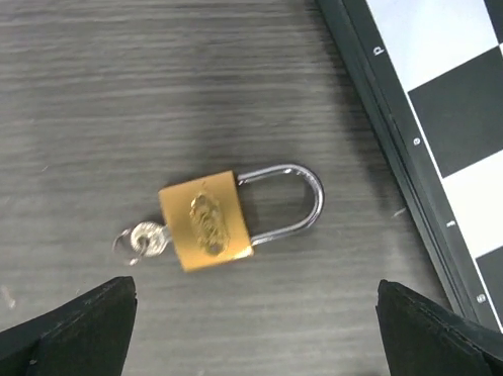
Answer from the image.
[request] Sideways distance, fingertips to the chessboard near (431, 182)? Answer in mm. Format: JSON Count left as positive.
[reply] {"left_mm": -68}
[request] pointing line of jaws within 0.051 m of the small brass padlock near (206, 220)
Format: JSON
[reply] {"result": true}
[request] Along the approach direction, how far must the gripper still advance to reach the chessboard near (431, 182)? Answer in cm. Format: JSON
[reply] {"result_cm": 4.0}
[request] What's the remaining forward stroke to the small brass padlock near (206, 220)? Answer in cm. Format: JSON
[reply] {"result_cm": 3.7}
